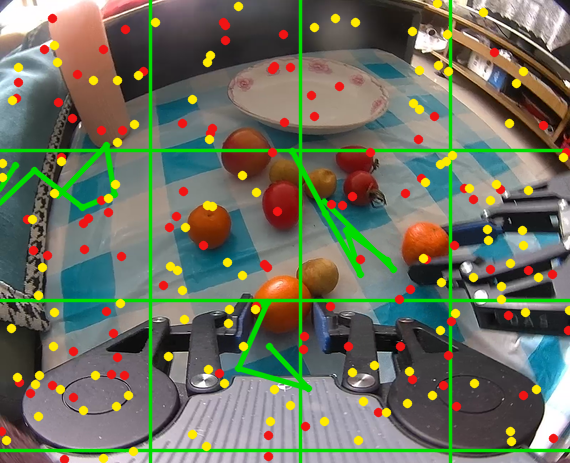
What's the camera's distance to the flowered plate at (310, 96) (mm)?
Approx. 288 millimetres
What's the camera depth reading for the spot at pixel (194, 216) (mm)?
Approx. 175 millimetres
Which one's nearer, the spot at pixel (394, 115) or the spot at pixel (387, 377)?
The spot at pixel (387, 377)
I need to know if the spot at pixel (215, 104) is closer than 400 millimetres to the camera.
Yes
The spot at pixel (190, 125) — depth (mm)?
Approx. 271 millimetres
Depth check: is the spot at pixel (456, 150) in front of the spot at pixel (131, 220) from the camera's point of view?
No
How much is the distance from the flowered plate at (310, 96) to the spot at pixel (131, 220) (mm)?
Approx. 242 millimetres
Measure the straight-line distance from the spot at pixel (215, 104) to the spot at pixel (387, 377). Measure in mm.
Approx. 332 millimetres
